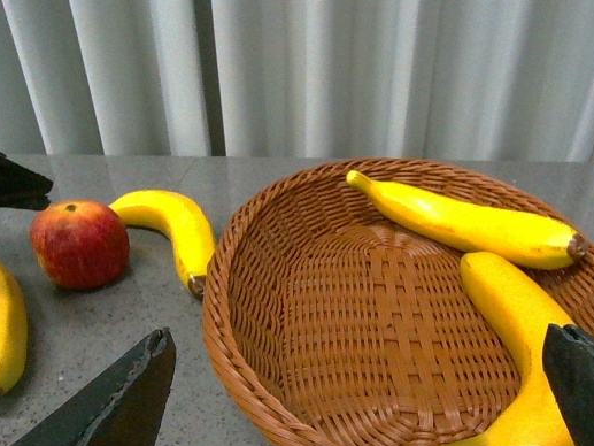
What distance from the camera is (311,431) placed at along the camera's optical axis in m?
0.182

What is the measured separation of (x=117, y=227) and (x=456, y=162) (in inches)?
18.65

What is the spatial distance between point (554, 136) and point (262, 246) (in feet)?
1.631

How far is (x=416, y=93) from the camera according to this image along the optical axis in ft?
2.029

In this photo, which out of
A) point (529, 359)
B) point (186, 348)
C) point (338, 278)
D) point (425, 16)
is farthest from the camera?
point (425, 16)

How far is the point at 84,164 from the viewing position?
62.4 centimetres

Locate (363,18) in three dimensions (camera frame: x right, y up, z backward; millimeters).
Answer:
(87, 264, -595)

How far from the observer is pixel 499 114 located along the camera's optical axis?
2.061ft

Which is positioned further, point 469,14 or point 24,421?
point 469,14

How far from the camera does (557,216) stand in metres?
0.339

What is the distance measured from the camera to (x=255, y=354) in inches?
10.53

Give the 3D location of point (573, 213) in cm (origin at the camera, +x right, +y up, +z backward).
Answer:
(30.3, 1.1, -49.0)

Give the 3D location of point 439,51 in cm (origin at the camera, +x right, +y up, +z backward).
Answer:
(19.0, 22.9, -60.7)

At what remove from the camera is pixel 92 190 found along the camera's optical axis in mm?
552

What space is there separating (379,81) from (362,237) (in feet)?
0.985

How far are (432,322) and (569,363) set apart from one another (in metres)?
0.238

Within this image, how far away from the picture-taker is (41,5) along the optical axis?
0.587 meters

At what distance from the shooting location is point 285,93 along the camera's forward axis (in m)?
0.652

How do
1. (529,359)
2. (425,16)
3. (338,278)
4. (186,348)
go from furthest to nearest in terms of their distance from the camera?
(425,16) > (338,278) > (186,348) > (529,359)

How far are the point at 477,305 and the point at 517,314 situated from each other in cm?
4.6

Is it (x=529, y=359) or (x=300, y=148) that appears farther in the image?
(x=300, y=148)

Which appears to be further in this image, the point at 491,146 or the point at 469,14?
the point at 491,146

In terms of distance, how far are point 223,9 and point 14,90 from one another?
1.054ft
